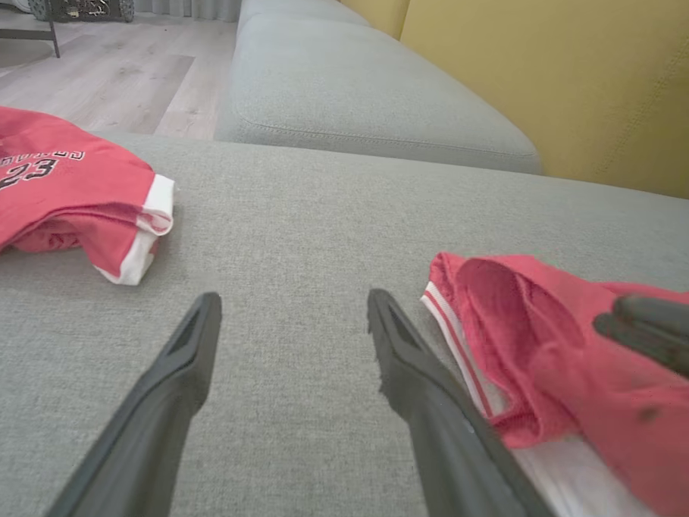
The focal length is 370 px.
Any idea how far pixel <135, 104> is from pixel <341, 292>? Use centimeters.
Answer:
153.0 centimeters
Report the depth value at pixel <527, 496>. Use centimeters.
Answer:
5.7 centimeters
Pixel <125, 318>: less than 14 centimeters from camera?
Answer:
no
